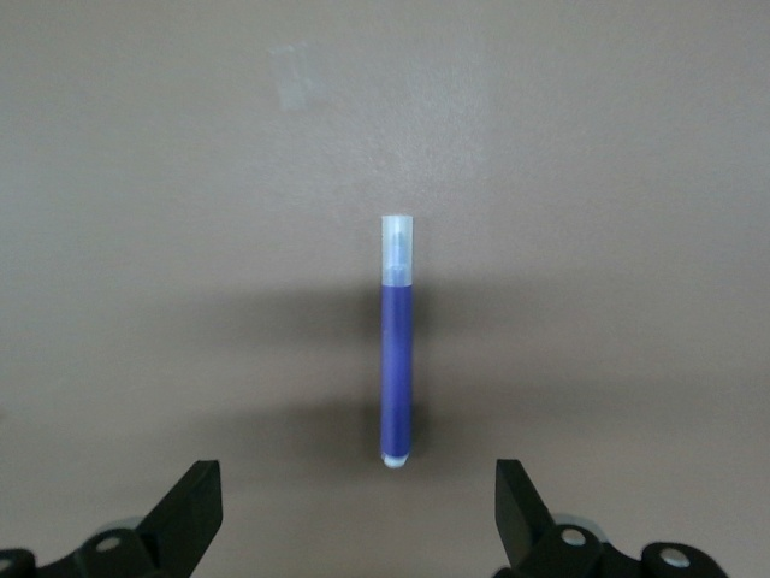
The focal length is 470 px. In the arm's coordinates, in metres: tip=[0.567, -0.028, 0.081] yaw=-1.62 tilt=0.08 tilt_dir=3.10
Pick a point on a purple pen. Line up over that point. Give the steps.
Purple pen: pixel (397, 358)
Where the gripper would land: (369, 383)
Gap right in the image ≈ 0.015 m
Gap up in the image ≈ 0.015 m
Image right, in the arm's axes = (cos(yaw), sin(yaw)) = (cos(-1.62), sin(-1.62)) = (-0.049, -0.999)
Image up, in the arm's axes = (-sin(yaw), cos(yaw)) = (0.999, -0.049)
Move = gap right × image right + gap up × image up = 0.015 × (-0.049, -0.999) + 0.015 × (0.999, -0.049) = (0.014, -0.016) m
Goal = tip + move = (0.567, -0.028) + (0.014, -0.016) = (0.581, -0.044) m
Length of the move = √(0.014² + (-0.016)²) = 0.021 m
Lined up before the move (within 0.02 m)? 0.021 ≥ 0.02, so no
